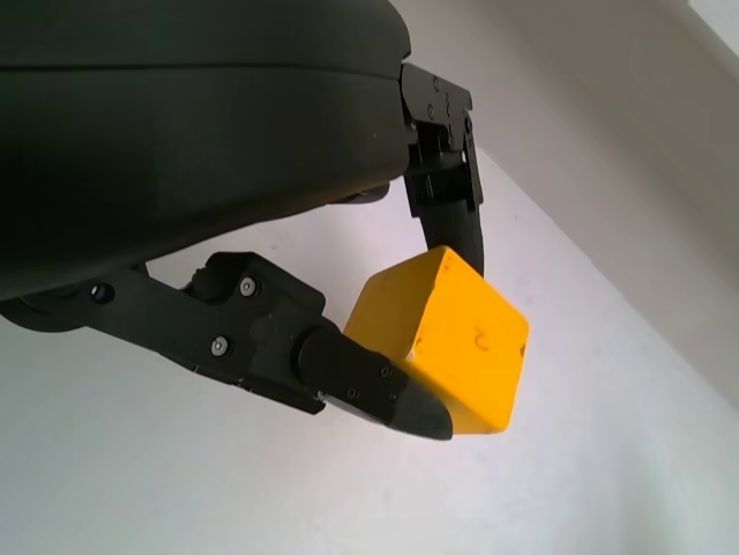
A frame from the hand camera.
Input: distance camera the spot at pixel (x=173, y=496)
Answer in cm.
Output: It's 15.0 centimeters away.
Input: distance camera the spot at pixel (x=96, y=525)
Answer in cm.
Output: It's 13.5 centimeters away.
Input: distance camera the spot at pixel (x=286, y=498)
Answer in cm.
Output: It's 17.3 centimeters away.
